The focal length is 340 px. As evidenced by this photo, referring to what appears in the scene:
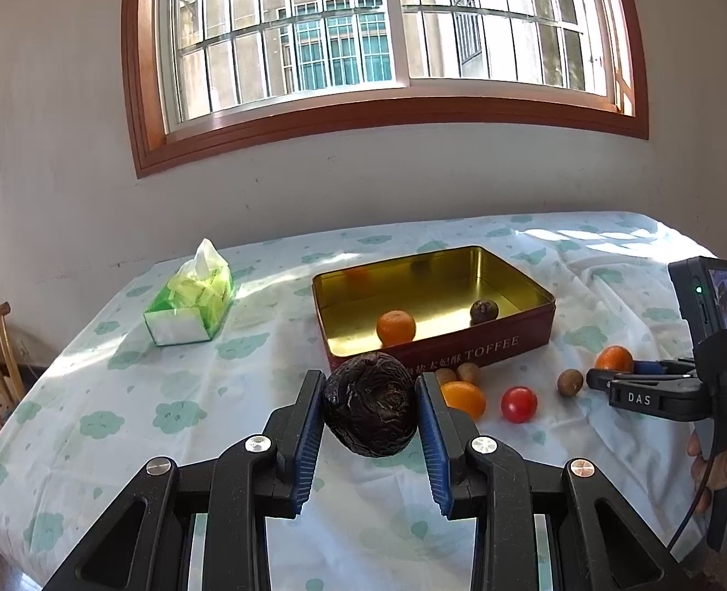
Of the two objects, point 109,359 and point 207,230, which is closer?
point 109,359

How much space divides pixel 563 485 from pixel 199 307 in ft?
1.346

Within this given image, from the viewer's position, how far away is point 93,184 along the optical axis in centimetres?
76.2

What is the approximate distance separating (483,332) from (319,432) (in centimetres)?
22.5

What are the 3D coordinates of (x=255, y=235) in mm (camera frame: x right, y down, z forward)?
(-290, -159, 858)

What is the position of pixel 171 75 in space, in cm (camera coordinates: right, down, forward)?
(-59.9, -67.7, 74.4)

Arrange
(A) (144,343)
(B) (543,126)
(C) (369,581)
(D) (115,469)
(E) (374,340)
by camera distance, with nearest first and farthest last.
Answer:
(C) (369,581) < (D) (115,469) < (E) (374,340) < (A) (144,343) < (B) (543,126)

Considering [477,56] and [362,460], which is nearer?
[362,460]

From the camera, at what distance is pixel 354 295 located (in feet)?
1.455

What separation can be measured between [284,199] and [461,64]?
691mm

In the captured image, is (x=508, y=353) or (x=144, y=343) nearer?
(x=508, y=353)

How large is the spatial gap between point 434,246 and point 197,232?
2.139 feet

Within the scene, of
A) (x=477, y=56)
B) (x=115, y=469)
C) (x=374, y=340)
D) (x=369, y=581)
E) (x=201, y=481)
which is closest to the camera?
(x=201, y=481)

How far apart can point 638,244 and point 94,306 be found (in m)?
1.647

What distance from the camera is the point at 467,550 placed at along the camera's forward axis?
155 millimetres

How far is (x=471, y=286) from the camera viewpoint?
0.452 meters

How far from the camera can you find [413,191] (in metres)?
0.805

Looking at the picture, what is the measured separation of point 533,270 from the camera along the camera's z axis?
46.7 cm

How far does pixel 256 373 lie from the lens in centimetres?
33.4

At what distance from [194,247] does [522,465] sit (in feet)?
3.202

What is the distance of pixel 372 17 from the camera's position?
0.755m

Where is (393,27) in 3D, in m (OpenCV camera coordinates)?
(0.076, -0.716, 0.684)

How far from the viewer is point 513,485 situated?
6.2 centimetres
